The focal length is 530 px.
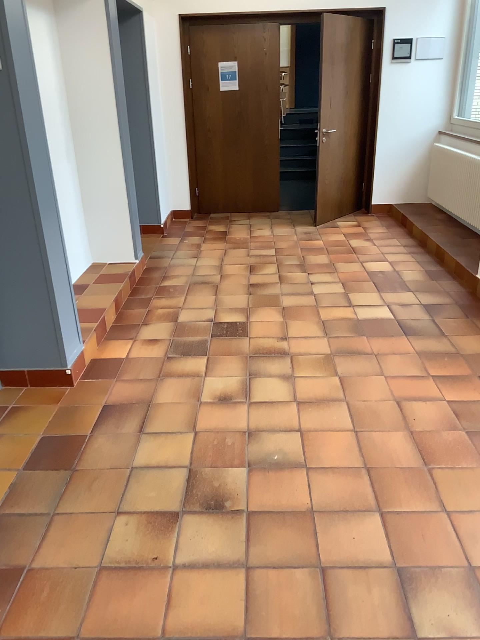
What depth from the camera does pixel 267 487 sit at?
7.02 ft

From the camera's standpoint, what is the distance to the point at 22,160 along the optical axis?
2512 millimetres

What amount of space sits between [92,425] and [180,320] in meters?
1.26

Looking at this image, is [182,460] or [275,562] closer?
[275,562]

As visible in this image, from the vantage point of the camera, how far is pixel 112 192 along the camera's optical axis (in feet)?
14.5

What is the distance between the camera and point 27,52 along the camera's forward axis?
8.00ft

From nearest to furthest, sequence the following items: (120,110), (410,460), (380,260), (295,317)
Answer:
(410,460)
(295,317)
(120,110)
(380,260)

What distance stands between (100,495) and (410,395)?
159 centimetres

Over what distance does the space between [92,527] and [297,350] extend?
1.66 m

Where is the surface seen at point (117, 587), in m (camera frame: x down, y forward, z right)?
(0.89, 1.73, -0.39)

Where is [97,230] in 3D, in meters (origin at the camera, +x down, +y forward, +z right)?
(-0.71, 4.55, -1.21)

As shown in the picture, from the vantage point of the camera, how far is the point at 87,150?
428 centimetres

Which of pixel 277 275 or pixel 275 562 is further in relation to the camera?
pixel 277 275

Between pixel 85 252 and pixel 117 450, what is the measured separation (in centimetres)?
246

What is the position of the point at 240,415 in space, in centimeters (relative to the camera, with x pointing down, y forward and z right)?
(50, 263, 1)

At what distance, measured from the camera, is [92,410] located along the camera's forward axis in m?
2.70

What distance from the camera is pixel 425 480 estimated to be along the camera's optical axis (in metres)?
2.15

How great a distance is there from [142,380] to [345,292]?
1.83 m

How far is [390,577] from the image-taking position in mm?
1737

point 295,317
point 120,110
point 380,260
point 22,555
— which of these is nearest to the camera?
point 22,555

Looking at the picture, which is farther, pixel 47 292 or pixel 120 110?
pixel 120 110

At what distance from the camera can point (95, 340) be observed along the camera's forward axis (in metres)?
3.38

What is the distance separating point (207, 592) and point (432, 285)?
317 cm
